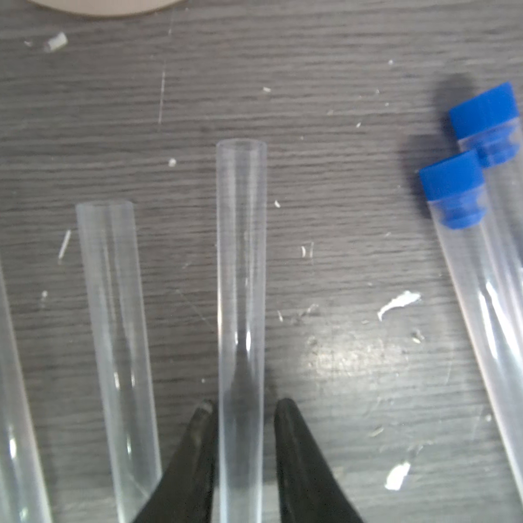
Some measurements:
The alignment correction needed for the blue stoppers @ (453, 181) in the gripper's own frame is 0.065m right and 0.067m up.
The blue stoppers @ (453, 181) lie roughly 0.096m from the fingertips.
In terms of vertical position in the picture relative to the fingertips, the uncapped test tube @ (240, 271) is further up.
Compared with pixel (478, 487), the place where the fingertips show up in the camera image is higher.
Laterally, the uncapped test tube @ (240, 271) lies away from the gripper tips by 0.001m right.
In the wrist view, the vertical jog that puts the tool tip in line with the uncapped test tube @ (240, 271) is 0.039m up.
